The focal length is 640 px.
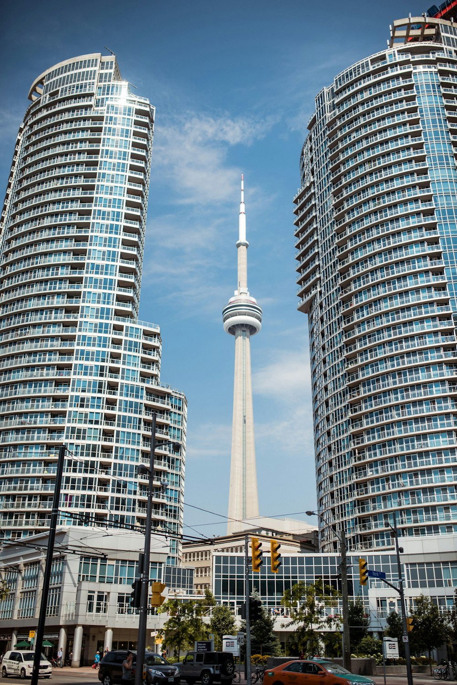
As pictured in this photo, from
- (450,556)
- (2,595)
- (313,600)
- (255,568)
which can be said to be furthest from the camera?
(450,556)

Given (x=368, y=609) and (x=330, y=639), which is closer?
(x=330, y=639)

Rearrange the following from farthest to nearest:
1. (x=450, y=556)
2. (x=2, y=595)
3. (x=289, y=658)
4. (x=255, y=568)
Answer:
1. (x=450, y=556)
2. (x=2, y=595)
3. (x=289, y=658)
4. (x=255, y=568)

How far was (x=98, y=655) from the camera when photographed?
52.5 metres

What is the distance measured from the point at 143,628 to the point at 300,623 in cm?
5820

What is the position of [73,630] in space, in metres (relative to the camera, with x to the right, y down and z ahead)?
(-15.80, 29.33, 65.19)

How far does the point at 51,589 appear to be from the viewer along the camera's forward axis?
68.4 m

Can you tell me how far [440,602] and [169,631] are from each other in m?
37.8

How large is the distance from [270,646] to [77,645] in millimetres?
19408

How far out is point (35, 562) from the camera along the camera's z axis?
71.6 m

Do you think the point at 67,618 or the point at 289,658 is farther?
the point at 67,618

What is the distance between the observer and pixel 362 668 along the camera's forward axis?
144 ft

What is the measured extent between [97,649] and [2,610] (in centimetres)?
1506

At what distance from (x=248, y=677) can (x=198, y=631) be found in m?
25.5

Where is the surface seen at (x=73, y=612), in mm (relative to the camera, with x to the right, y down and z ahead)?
(-15598, 27164, 64562)

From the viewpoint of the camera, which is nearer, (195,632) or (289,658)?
(289,658)

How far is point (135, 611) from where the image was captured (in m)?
68.1

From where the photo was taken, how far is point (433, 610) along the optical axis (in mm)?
56562

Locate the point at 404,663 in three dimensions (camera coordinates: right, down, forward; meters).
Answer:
(16.47, 30.02, 59.88)

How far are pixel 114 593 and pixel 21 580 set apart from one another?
14.0 meters

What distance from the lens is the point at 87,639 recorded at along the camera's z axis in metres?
66.1

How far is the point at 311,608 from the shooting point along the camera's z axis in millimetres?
50125

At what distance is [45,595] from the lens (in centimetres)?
2623
